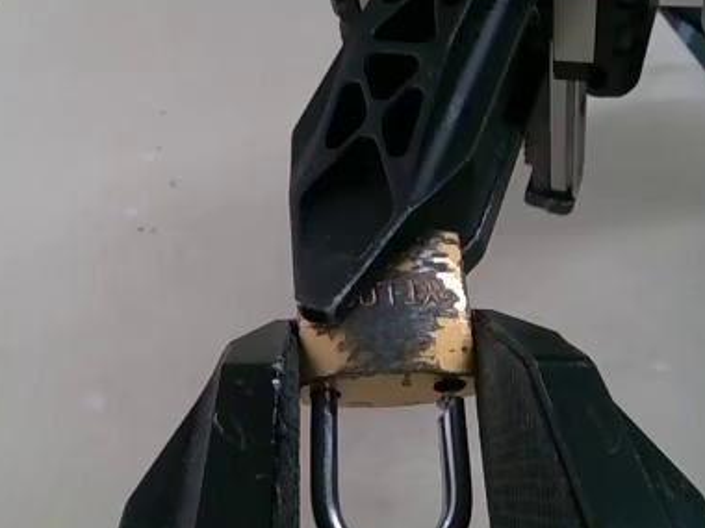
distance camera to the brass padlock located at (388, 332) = 93 mm
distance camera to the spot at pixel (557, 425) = 69 mm
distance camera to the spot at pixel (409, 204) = 99 mm
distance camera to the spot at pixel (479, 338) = 93 mm
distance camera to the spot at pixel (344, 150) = 103 mm
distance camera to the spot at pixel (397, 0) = 120 mm
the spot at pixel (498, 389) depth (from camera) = 88 mm
